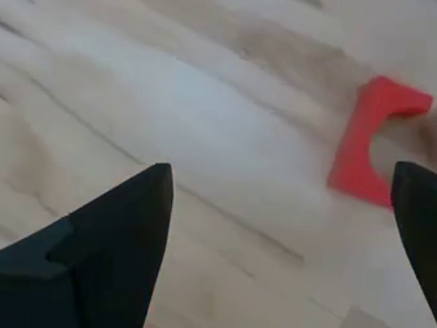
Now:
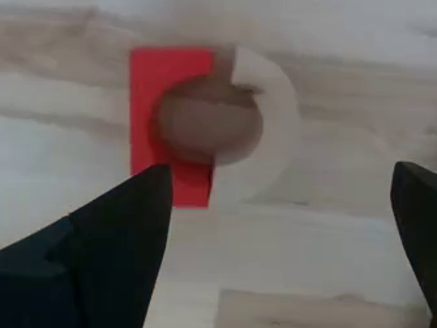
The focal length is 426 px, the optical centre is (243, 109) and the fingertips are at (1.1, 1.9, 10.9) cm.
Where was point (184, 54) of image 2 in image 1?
[415, 92]
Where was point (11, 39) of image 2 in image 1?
[276, 49]
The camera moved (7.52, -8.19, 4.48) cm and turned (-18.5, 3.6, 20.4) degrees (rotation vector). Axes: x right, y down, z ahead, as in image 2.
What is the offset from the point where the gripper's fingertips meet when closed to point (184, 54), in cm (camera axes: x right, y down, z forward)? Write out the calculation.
In image 1: (415, 92)
Lens distortion: small
Corrected for the turn = (415, 92) rotated by (18.5, -3.6, -20.4) degrees = (356, -108)
Parallax in x = 356 − 184 = 172 px
Pixels from centre = 356 − 243 = 113 px
Depth = (focal length × move right − pixels from centre × move ahead) ÷ parallax = (426 × 7.52 − 113 × 4.48) ÷ 172 = (3203.52 − 506.24) ÷ 172 = 2697.28 ÷ 172 = 15.7 cm
Right of the camera = (x − centre x) × depth ÷ focal length = (184 − 243) × 15.7 ÷ 426 = -2.2 cm
Down from the camera = (y − centre y) × depth ÷ focal length = (54 − 109) × 15.7 ÷ 426 = -2.0 cm
From the fingertips = (right, down, depth) − fingertips = (-2.2, -2.0, 15.7) − (1.1, 1.9, 10.9) = (-3.3, -3.9, 4.8) cm
Would closing now pinch that exact spot? no
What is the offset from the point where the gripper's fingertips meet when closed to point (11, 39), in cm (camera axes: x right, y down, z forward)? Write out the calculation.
In image 1: (276, 49)
Lens distortion: small
Corrected for the turn = (276, 49) rotated by (18.5, -3.6, -20.4) degrees = (200, -104)
Parallax in x = 200 − 11 = 189 px
Pixels from centre = 200 − 243 = -43 px
Depth = (focal length × move right − pixels from centre × move ahead) ÷ parallax = (426 × 7.52 − (-43) × 4.48) ÷ 189 = (3203.52 − (-192.64)) ÷ 189 = 3396.16 ÷ 189 = 18.0 cm
Right of the camera ≈ -10.0 cm
Down from the camera ≈ -3.0 cm
From the fingertips = (right, down, depth) − fingertips = (-10.0, -3.0, 18.0) − (1.1, 1.9, 10.9) = (-11.1, -4.9, 7.1) cm
Would closing now pinch that exact spot? no
